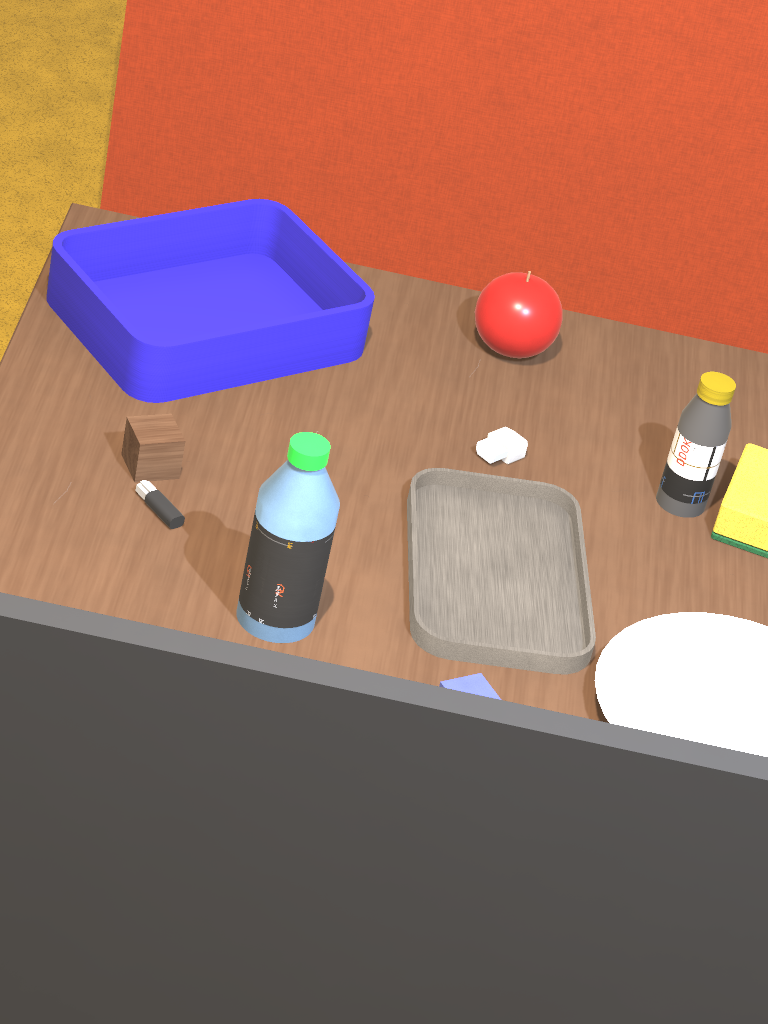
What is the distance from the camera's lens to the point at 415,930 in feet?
4.965

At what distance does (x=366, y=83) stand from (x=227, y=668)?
1235 millimetres

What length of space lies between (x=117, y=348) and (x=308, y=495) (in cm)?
35.9

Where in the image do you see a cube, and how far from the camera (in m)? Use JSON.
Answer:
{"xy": [153, 447], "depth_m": 1.996}

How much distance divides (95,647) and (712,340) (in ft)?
4.495

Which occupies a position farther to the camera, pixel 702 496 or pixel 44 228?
pixel 44 228

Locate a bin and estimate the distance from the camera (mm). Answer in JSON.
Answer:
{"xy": [208, 299], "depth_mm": 2244}

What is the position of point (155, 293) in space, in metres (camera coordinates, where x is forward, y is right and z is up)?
(2.236, -0.205, 0.196)

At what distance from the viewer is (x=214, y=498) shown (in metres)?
2.014

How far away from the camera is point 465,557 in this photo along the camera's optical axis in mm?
2007

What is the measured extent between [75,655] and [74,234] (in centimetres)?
84.2

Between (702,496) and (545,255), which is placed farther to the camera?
(545,255)

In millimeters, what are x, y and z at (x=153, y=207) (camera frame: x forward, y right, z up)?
(2638, -244, 323)

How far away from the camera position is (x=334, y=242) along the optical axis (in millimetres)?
2637

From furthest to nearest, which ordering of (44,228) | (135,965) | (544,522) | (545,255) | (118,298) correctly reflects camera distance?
(44,228), (545,255), (118,298), (544,522), (135,965)

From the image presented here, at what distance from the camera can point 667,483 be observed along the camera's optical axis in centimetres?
210.4

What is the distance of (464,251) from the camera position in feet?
8.615

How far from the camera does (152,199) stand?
2.632m

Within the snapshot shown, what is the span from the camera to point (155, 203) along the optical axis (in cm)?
263.5
